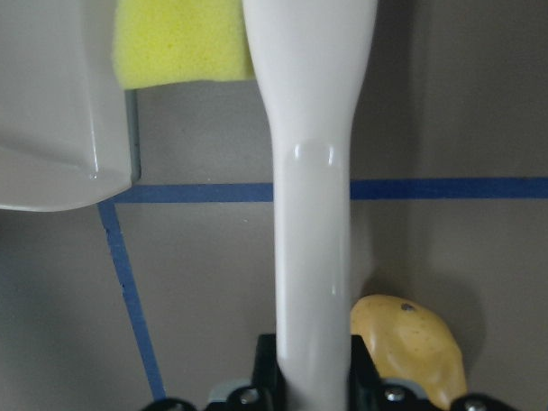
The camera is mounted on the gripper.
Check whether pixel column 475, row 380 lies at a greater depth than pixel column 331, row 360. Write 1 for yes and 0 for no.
1
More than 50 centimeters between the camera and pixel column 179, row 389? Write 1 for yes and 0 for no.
0
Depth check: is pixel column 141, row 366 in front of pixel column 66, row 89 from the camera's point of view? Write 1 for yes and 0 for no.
0
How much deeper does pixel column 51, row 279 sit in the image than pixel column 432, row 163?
Pixel column 51, row 279 sits deeper in the scene than pixel column 432, row 163, by 7.0 centimeters.
